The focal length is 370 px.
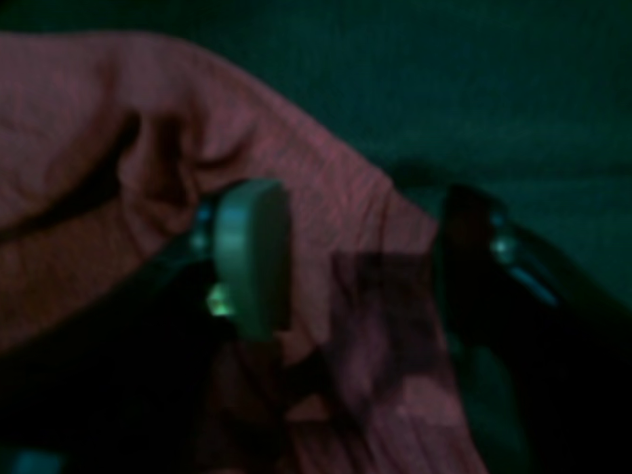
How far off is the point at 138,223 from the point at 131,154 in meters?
0.020

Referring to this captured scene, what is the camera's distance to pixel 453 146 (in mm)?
123

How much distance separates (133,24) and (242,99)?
0.049 metres

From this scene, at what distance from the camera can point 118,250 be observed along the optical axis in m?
0.116

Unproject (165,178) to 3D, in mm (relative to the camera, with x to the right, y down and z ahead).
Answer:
(-42, -17, 112)

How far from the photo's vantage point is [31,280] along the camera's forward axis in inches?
4.63

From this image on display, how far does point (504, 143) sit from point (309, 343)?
0.094m

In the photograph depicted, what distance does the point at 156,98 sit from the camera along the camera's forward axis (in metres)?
0.108

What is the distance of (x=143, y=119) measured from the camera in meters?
0.109

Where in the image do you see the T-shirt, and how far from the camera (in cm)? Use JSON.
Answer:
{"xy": [28, 165], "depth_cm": 11.1}

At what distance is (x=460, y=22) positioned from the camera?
12.2 centimetres

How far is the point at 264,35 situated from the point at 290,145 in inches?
1.69

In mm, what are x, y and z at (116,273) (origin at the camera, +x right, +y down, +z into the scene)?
(-58, 11, 117)

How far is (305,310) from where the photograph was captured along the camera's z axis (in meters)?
0.112

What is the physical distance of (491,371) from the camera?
0.110 meters
